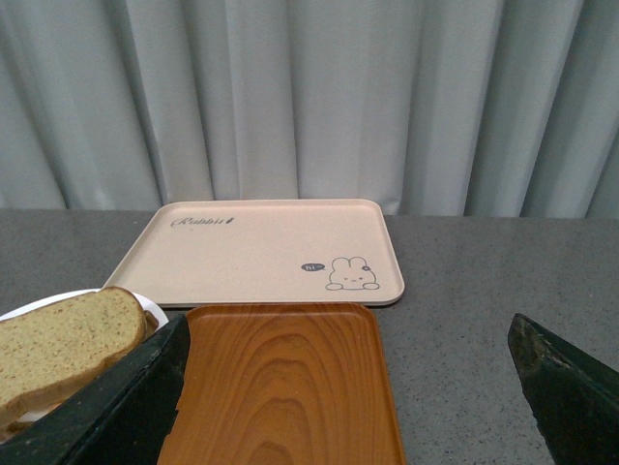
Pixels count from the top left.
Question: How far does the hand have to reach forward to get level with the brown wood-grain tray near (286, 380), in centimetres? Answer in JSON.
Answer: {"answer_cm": 17.5}

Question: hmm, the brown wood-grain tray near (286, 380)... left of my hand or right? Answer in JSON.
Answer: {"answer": "left"}

